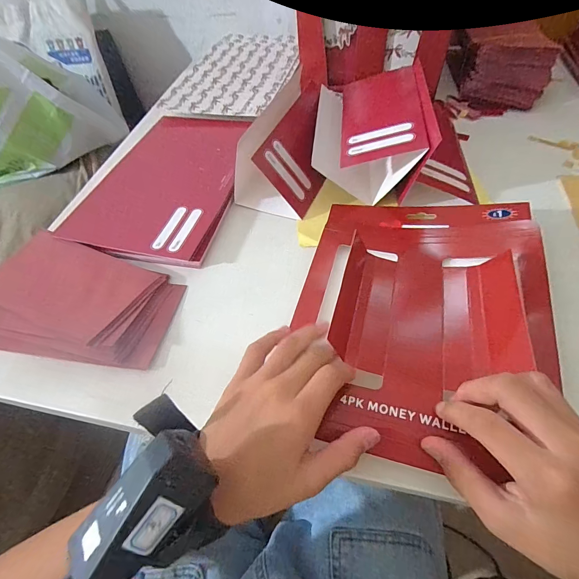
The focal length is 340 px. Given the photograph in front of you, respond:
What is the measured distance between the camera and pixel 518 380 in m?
0.190

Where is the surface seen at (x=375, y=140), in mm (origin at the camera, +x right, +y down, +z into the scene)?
(90, -156, 354)

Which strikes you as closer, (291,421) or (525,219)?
(291,421)

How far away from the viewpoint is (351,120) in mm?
526

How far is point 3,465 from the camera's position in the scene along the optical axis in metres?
0.480

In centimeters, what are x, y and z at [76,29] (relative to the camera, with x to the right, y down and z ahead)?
(-41.2, -50.2, 65.5)

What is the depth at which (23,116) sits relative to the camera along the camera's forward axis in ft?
1.983

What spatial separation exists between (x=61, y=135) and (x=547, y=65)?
80.4 cm

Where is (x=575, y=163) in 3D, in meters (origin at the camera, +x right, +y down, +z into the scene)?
(0.335, -0.147, 0.398)

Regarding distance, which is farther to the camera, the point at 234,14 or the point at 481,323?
the point at 234,14

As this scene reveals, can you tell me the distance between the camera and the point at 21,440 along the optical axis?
1.635ft

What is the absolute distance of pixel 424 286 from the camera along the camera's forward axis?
297 mm

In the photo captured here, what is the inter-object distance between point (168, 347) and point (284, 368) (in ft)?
0.434

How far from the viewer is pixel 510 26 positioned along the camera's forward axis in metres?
0.495

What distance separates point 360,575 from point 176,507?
9.40 inches

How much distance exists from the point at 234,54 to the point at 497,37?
419 mm

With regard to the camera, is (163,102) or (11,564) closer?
(11,564)

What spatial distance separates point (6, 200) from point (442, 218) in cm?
75.5

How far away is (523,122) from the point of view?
0.457m

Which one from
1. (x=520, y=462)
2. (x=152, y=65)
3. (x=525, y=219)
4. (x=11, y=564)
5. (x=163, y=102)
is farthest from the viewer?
(x=152, y=65)

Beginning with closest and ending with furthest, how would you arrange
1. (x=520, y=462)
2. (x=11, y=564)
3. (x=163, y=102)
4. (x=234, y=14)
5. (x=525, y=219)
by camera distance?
1. (x=520, y=462)
2. (x=11, y=564)
3. (x=525, y=219)
4. (x=163, y=102)
5. (x=234, y=14)

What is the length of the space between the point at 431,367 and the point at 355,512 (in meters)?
0.176

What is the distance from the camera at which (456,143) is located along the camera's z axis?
0.438 meters
